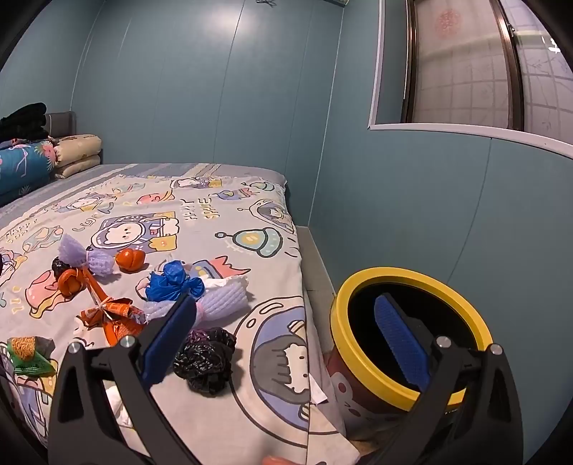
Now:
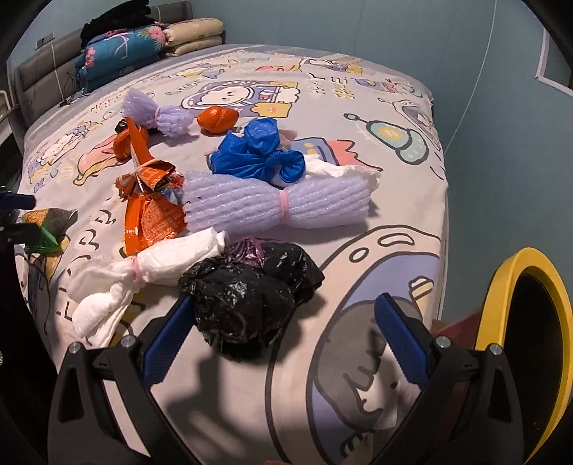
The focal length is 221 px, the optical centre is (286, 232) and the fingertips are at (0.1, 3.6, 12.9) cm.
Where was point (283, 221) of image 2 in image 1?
[203, 318]
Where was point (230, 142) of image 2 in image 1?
[157, 280]
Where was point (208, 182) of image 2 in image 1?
[158, 307]
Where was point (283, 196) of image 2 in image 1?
[199, 305]
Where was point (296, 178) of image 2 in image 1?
[201, 293]
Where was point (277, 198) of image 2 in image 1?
[197, 307]
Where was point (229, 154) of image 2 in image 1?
[159, 288]
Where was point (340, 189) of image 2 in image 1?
[227, 292]
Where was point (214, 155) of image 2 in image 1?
[147, 289]
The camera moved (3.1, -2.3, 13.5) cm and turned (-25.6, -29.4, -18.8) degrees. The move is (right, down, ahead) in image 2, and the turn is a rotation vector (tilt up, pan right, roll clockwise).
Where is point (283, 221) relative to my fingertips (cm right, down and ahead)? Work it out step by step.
In image 1: (203, 318)
Lens distortion: too large to triangulate
Depth ≈ 16.5 cm
Right of the camera = (x - centre x) * depth / focal length = (283 - 286) * 16.5 / 221 = -0.2 cm
Down from the camera = (y - centre y) * depth / focal length = (221 - 232) * 16.5 / 221 = -0.8 cm
Offset = (right, down, depth) - fingertips = (-0.2, -0.8, 16.5) - (0.1, 3.6, 12.9) = (-0.3, -4.4, 3.6) cm
Is that point where the fingertips would close? no
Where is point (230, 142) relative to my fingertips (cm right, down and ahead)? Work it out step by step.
In image 1: (157, 280)
Lens distortion: too large to triangulate
Depth ≈ 18.3 cm
Right of the camera ≈ -5.0 cm
Down from the camera ≈ -8.1 cm
Offset = (right, down, depth) - fingertips = (-5.0, -8.1, 18.3) - (0.1, 3.6, 12.9) = (-5.1, -11.7, 5.4) cm
Is that point where the fingertips would close? no
